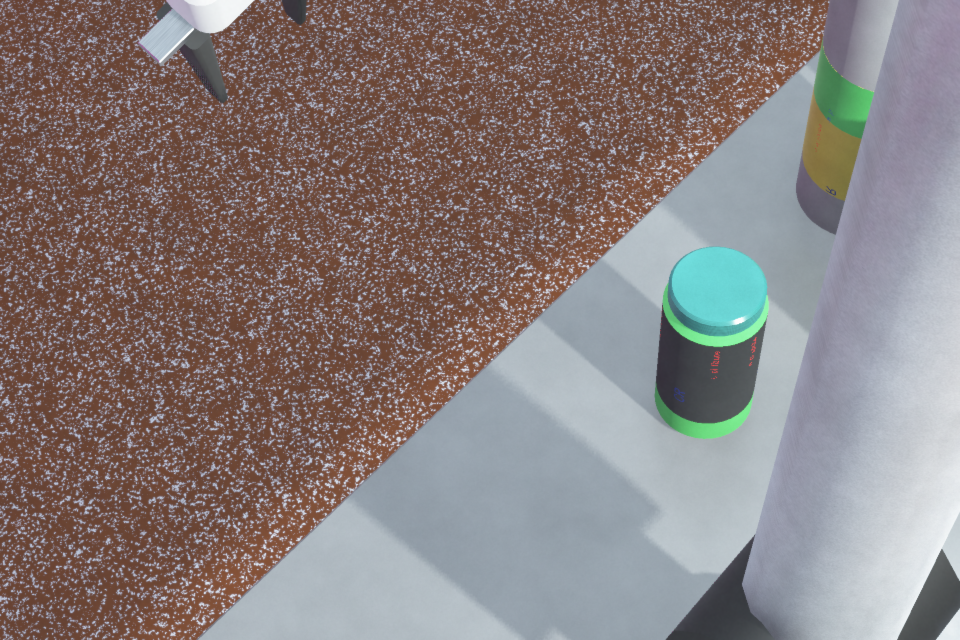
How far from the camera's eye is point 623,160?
2460 millimetres

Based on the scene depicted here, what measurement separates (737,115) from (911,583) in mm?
1820

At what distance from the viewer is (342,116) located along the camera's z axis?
8.306 feet

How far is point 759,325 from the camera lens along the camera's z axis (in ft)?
3.343

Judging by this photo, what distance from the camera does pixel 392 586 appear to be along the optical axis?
106.1 centimetres

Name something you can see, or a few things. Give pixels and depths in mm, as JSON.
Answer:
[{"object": "jar", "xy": [710, 341], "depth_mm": 1013}]

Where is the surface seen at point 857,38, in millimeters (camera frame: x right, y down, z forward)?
(238, -178, 1048)

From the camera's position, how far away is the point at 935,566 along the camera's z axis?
0.843m

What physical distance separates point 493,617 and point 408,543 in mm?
76

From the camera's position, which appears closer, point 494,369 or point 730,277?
point 730,277

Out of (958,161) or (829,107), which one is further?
(829,107)

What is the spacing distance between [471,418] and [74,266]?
1397mm

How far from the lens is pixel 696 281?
3.335ft

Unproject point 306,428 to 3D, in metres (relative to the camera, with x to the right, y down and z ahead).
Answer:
(-0.232, 0.145, 2.222)

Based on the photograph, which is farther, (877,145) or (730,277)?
(730,277)

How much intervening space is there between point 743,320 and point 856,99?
190 millimetres

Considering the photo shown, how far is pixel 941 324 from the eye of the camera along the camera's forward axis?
0.557 m

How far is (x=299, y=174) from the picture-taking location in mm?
2471
